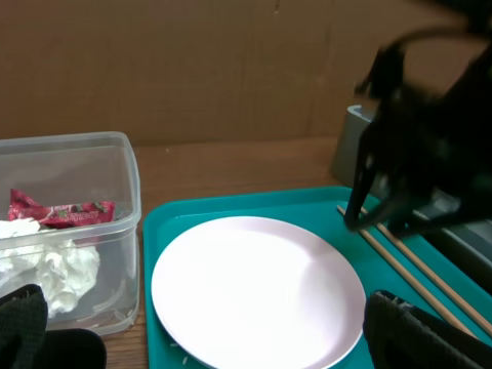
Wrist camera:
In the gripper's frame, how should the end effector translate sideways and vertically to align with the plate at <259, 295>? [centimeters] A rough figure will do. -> 5 centimeters right and 15 centimeters down
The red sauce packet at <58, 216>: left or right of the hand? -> left
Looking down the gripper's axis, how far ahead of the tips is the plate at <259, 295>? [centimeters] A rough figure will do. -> 16 centimeters
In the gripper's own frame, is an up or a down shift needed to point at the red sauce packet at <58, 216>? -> down
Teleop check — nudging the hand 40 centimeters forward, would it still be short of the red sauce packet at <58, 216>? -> no
